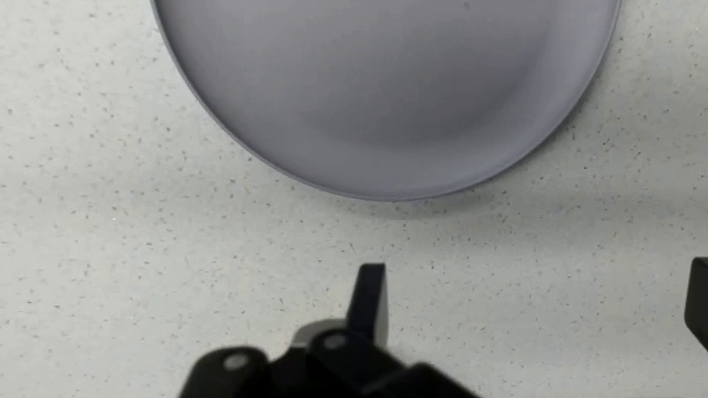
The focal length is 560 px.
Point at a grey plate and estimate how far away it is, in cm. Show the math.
Position in the image: (394, 66)
Edges: (181, 75), (594, 75)
Size in the image = 594 - 181 = 413 px
Real size ~ 24.8 cm
Depth = focal length * real size / size in the image = 560 * 24.8 / 413 = 33.6 cm
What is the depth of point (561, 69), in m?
0.355
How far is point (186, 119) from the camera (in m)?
0.348
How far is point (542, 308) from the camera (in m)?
0.453
